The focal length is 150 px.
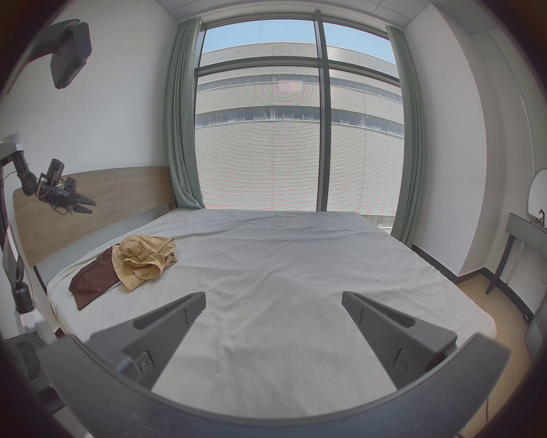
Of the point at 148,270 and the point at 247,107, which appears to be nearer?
the point at 148,270

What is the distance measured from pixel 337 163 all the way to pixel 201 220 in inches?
53.31

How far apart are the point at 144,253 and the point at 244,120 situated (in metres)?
1.43

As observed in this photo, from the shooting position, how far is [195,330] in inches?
11.68

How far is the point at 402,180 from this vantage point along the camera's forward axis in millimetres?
1225

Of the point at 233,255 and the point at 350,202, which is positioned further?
the point at 350,202

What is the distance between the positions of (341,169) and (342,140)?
29.5 centimetres

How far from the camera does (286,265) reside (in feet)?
1.90

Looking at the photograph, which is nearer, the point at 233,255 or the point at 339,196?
the point at 233,255

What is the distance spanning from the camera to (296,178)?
4.901 feet

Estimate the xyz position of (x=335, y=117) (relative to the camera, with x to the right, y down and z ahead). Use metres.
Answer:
(0.607, -0.990, 1.206)

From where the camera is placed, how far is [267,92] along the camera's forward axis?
1.23 meters

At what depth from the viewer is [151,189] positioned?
1.12m

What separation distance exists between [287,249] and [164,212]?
139.6cm

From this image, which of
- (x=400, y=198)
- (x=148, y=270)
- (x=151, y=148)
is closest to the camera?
(x=148, y=270)

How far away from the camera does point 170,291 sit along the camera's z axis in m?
0.41

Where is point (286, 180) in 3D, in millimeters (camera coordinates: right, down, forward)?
(139, -401, 1497)

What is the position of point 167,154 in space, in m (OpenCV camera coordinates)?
(-1.106, -0.672, 1.271)

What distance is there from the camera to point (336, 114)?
1.20 metres

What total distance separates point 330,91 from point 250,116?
864 mm

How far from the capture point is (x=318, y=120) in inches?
51.93

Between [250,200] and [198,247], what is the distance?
36.15 inches

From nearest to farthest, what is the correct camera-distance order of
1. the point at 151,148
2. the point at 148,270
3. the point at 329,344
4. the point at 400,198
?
the point at 329,344 < the point at 148,270 < the point at 151,148 < the point at 400,198
